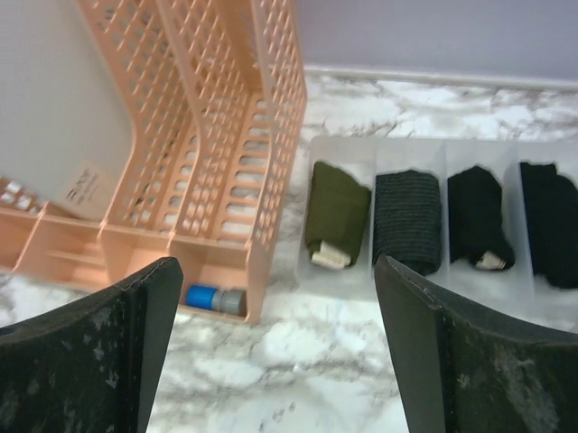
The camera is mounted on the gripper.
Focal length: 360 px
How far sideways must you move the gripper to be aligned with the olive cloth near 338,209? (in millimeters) 55 mm to the right.
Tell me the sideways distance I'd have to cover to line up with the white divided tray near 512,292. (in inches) 9.0 in to the right.
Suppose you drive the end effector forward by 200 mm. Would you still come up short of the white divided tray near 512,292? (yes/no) No.
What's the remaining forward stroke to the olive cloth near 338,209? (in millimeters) 166 mm.
